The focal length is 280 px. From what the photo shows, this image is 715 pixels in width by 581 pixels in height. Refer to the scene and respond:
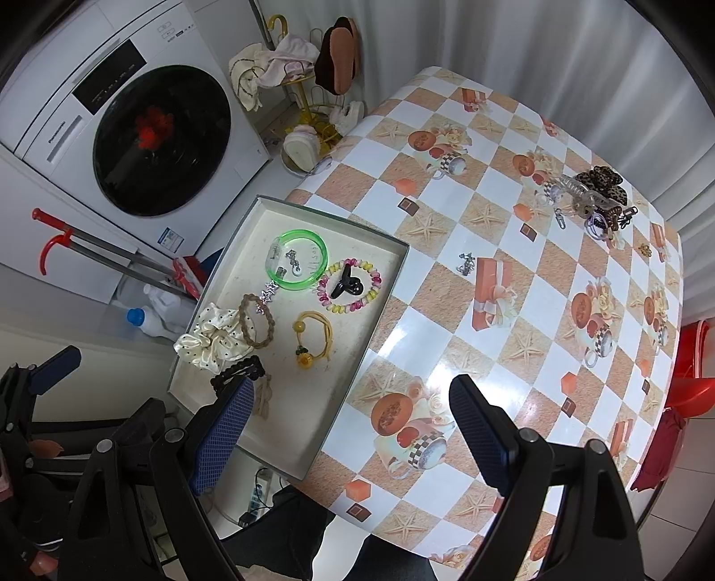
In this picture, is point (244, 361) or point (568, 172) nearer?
point (244, 361)

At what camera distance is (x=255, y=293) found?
0.34 meters

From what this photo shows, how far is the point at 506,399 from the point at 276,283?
31.5cm

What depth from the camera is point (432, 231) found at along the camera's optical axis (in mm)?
337

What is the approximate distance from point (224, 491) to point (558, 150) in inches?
56.29

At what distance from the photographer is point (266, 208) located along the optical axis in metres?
0.36

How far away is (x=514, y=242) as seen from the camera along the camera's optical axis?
322 millimetres

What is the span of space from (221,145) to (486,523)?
3.913 ft

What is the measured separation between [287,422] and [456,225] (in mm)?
327

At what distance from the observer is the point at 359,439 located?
11.48 inches

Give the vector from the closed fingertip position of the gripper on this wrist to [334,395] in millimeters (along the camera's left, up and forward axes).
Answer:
(19, -67, 173)

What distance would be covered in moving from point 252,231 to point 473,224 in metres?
0.30

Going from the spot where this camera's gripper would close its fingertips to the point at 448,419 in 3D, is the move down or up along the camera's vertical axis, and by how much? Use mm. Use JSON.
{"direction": "down", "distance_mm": 96}

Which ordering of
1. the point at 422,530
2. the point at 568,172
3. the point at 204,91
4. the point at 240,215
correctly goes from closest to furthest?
the point at 422,530 → the point at 568,172 → the point at 204,91 → the point at 240,215

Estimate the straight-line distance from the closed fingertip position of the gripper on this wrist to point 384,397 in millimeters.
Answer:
188

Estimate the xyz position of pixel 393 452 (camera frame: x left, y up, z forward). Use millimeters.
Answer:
(-50, -170, 283)

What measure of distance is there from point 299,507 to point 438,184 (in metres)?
0.59

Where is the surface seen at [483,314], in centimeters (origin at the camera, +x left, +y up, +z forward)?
(-16.1, -1.1, 30.7)

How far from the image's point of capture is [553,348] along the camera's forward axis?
0.933ft

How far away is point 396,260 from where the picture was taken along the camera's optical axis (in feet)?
1.08

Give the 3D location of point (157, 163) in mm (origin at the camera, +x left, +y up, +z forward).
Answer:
(584, 429, 600)

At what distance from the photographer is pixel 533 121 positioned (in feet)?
1.22

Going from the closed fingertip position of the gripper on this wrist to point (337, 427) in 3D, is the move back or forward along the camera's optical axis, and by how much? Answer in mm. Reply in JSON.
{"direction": "forward", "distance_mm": 169}

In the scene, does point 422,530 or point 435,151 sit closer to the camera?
point 422,530

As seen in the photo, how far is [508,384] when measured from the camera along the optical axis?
0.28 m

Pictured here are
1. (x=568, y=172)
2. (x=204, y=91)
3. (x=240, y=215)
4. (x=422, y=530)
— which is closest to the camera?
(x=422, y=530)

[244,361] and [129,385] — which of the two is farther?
[129,385]
